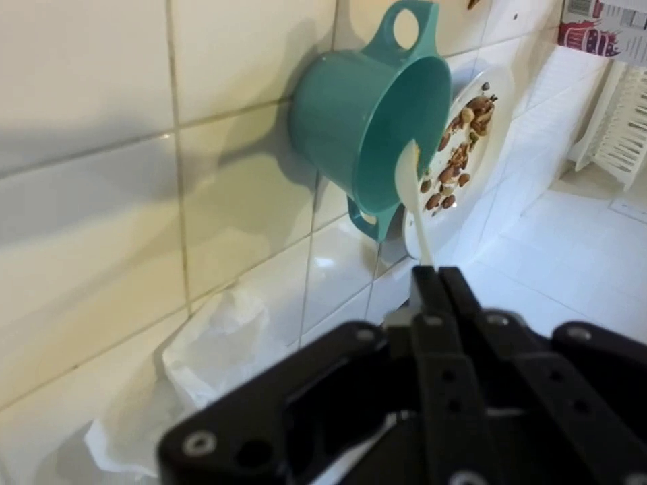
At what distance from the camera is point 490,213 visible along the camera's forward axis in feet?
2.589

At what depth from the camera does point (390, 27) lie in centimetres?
26.5

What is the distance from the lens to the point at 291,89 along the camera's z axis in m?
0.283

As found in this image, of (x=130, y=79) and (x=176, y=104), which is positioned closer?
(x=130, y=79)

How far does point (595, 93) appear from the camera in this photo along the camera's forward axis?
1022 mm

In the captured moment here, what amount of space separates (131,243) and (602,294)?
0.787 m

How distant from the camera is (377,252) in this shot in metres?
0.489

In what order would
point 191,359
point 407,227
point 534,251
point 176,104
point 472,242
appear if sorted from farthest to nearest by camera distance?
point 534,251 > point 472,242 > point 407,227 > point 191,359 > point 176,104

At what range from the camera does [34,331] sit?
0.749 feet

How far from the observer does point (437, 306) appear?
0.136 meters

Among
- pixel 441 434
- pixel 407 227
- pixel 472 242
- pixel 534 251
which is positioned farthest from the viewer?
pixel 534 251

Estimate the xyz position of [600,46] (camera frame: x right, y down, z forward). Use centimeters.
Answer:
(35.1, -24.9, 60.8)

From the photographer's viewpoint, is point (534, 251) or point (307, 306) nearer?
point (307, 306)

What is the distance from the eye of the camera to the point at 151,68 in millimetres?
211

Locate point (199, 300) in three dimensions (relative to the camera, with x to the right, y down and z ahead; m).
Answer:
(-0.076, 0.035, 0.308)

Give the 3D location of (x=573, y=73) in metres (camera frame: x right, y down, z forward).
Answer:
(0.411, -0.279, 0.792)

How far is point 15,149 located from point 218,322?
16.3cm

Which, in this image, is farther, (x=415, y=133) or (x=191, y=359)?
(x=415, y=133)

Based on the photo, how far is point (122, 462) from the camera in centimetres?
30.3

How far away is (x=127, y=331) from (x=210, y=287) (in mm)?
56

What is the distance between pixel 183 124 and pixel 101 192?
49 millimetres

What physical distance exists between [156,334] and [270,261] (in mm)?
91

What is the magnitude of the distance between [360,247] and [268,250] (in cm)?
13.4
